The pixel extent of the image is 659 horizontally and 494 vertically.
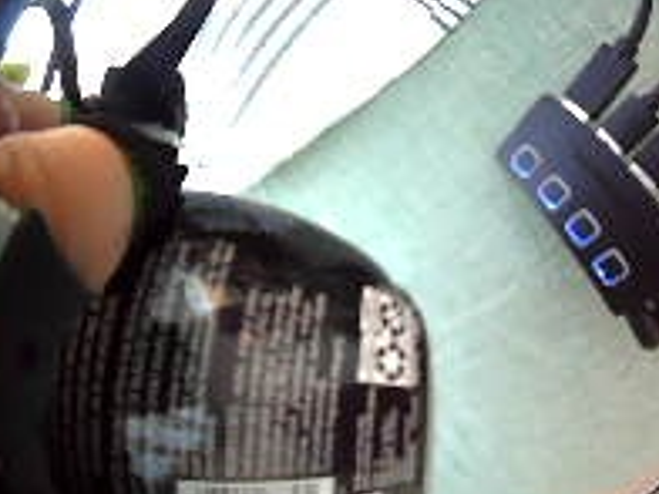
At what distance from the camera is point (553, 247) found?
9.8 centimetres

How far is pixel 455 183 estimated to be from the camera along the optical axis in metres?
0.126

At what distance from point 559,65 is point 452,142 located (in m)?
0.071

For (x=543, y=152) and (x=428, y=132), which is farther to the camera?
(x=428, y=132)

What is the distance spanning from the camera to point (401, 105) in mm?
137

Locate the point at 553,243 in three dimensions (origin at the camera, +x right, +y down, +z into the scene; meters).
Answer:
(0.102, -0.001, 0.098)

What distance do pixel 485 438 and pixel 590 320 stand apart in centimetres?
10.3

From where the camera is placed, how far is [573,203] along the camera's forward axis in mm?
72

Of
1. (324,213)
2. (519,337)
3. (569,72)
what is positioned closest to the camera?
(569,72)

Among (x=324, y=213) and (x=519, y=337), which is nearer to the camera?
(x=519, y=337)

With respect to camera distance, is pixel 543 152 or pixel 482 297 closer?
pixel 543 152

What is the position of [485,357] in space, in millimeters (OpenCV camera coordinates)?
(83, 63, 126)

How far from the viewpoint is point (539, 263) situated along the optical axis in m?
0.103

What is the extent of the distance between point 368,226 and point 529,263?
93 mm

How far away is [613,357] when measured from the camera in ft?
0.254

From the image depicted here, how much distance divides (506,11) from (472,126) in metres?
0.074

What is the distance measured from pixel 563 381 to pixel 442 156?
0.140 metres

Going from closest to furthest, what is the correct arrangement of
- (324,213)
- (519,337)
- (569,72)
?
(569,72) → (519,337) → (324,213)

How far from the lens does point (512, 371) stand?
0.116 m

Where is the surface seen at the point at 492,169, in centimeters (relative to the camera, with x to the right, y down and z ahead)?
(7.7, -3.7, 11.2)

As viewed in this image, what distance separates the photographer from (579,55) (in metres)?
0.068

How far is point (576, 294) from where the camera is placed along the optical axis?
0.091 metres

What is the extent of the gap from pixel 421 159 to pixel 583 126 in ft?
0.274
